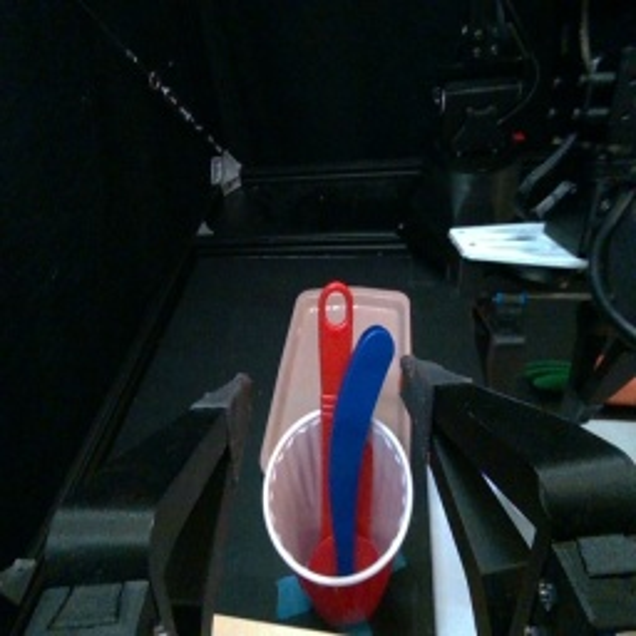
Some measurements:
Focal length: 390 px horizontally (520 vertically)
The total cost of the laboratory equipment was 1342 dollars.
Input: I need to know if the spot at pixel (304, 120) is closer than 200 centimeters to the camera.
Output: Yes.
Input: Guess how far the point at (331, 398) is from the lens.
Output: 29.2 centimeters.
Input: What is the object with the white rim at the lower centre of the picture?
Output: It is a plastic cup holding utensils.
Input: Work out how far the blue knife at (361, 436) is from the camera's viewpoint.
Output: 28.4 centimeters.
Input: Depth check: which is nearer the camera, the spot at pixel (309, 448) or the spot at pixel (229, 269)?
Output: The spot at pixel (309, 448).
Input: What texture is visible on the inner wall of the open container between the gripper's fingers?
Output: Fine vertical ridges
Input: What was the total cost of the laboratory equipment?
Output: The total cost of the laboratory equipment was 1342 dollars.
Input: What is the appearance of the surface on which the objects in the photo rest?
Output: The objects rest on a flat, black surface.
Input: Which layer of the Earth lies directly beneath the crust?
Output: The mantle lies directly beneath the Earth's crust.
